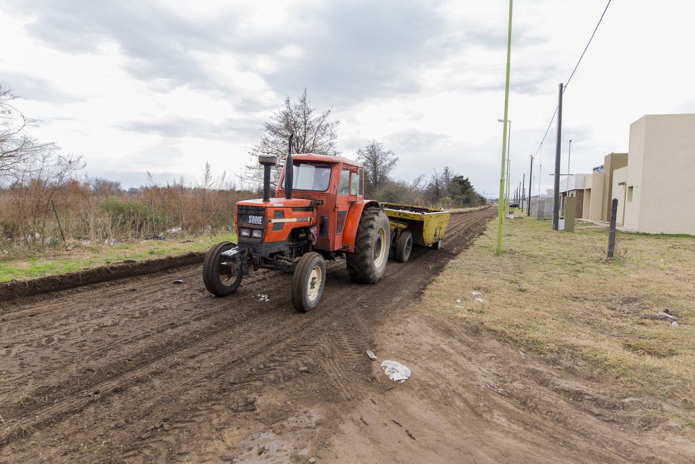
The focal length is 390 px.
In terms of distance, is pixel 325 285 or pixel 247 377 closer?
pixel 247 377

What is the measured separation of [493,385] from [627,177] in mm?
20549

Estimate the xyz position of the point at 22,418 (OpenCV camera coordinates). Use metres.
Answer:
(-2.43, 1.39, 2.88)

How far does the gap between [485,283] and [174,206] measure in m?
10.7

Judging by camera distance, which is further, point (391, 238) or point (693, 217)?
point (693, 217)

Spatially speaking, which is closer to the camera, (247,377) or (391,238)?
(247,377)

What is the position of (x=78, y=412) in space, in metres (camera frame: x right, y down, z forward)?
(-2.08, 1.40, 2.98)

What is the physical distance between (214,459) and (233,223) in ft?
43.8

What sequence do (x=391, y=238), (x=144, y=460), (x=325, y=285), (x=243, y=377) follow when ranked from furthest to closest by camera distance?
(x=391, y=238)
(x=325, y=285)
(x=243, y=377)
(x=144, y=460)

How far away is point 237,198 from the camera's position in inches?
624

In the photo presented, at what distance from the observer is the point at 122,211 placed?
12.2 m

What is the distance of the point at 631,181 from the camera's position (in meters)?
18.7

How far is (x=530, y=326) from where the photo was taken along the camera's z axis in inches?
206

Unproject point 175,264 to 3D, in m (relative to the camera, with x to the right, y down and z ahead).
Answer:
(-3.74, 0.71, 8.39)

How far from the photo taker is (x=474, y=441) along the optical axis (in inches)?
114

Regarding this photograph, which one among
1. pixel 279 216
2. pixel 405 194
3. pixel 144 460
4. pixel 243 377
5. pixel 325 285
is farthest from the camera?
pixel 405 194

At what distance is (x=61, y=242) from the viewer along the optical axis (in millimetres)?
9156

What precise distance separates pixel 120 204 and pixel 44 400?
1049cm

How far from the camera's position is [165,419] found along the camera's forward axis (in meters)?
2.94

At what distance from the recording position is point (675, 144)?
55.1 feet

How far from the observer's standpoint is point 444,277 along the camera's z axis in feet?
26.6

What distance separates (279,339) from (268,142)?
15.1 m

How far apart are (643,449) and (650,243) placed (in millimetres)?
14430
